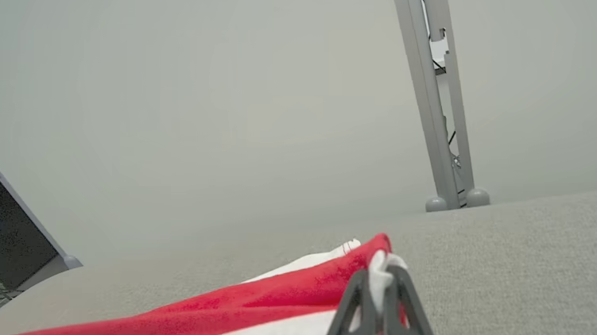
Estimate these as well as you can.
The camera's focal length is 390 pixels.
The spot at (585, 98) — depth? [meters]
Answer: ~0.527 m
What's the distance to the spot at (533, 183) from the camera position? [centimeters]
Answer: ~60.6 cm
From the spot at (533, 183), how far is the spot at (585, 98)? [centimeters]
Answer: ~15.0 cm
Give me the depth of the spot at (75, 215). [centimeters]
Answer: ~103.2 cm
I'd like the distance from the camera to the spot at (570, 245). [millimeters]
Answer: ~260 mm
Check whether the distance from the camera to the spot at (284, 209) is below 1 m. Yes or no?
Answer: Yes
